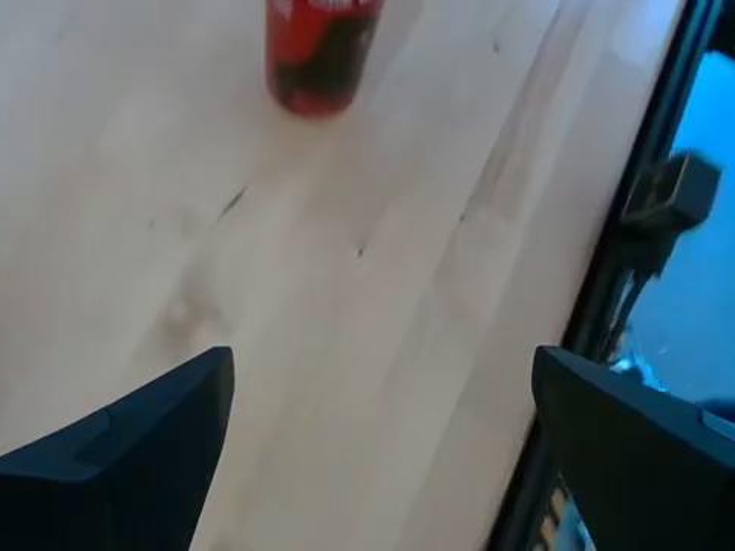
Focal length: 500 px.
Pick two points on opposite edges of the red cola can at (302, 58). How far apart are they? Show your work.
Real size ≈ 6.2 cm
Edges: (267, 58), (365, 58)
Size in the image = 365 - 267 = 98 px
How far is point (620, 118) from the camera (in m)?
0.38
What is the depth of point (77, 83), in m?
0.33
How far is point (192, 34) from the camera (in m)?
0.34
